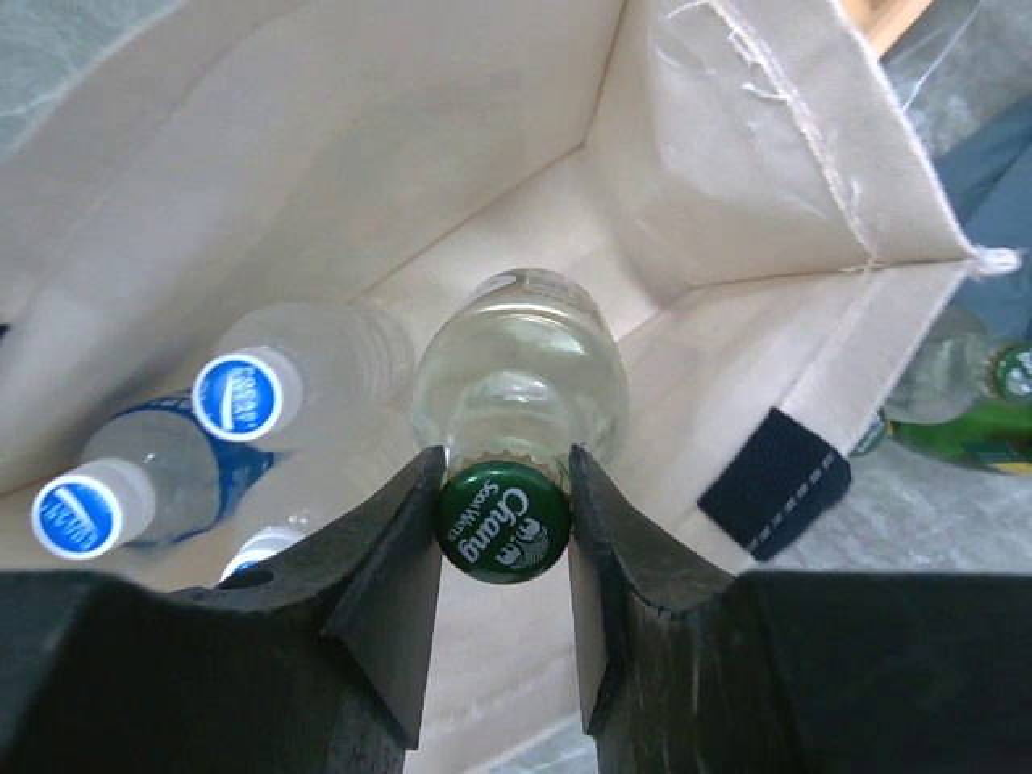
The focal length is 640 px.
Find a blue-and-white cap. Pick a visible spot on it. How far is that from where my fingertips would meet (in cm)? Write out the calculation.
Where the fingertips would meet: at (505, 462), depth ≈ 14.9 cm
Blue-and-white cap: at (249, 394), depth ≈ 20.8 cm
Forward = object depth - fingertip depth = 20.8 - 14.9 = 5.9 cm
Right of the fingertips ≈ -8.7 cm
Down from the fingertips ≈ -1.5 cm
Straight-line distance = sqrt(forward^2 + right^2 + down^2) = sqrt(5.9^2 + (-8.7)^2 + (-1.5)^2) = 10.6 cm
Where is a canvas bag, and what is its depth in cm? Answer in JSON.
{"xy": [707, 160], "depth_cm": 23.4}
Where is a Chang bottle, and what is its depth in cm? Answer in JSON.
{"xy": [521, 379], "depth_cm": 16.0}
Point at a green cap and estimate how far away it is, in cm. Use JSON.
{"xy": [518, 532], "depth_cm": 9.2}
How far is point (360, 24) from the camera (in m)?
0.19
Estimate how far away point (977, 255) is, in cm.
15.8
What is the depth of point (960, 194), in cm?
38.8
